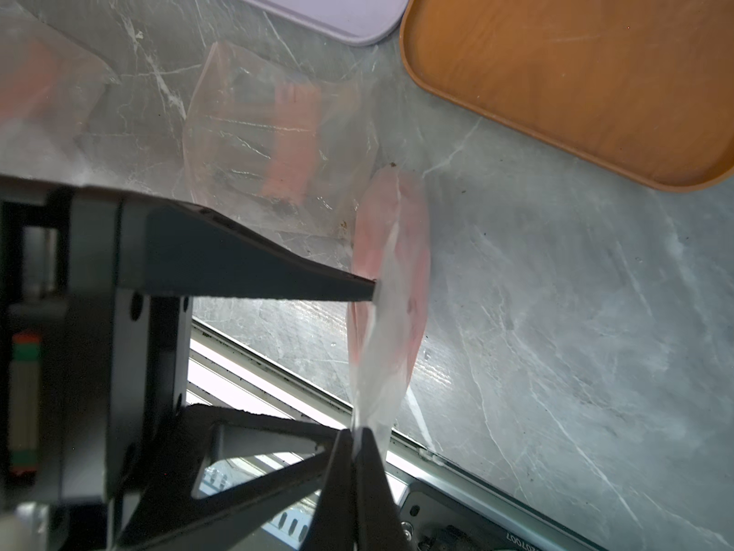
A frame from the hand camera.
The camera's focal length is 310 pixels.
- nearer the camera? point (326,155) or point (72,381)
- Point (72,381)
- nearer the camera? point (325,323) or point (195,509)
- Point (195,509)
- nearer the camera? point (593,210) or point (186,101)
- Point (593,210)
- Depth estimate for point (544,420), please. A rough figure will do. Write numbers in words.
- Two hundred thirty-nine millimetres
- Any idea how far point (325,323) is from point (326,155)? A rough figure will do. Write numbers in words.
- One hundred twenty-seven millimetres
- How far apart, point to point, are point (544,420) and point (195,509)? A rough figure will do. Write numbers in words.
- Two hundred forty millimetres
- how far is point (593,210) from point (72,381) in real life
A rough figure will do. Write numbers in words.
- Two hundred seventy-four millimetres
